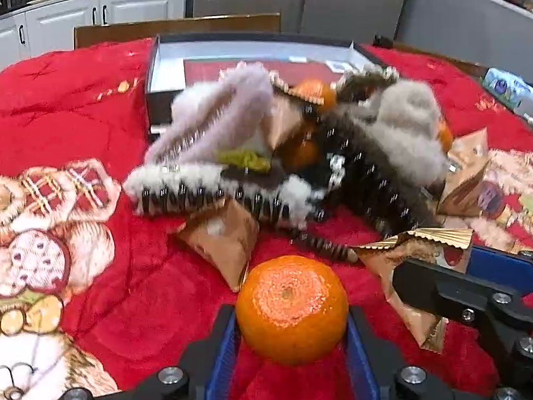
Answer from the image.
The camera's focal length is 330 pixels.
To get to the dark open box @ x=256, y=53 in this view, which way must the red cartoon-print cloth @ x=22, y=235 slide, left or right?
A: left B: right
B
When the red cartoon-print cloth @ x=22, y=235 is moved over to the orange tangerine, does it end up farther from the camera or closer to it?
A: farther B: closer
B
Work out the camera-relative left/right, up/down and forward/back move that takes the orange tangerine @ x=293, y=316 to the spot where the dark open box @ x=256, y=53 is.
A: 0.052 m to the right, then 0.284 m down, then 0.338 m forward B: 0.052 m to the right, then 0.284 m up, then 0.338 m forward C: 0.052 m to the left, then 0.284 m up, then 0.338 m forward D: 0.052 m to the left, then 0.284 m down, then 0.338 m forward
C
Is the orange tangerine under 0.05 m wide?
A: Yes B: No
A
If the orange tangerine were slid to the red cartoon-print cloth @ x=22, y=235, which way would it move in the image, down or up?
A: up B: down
A
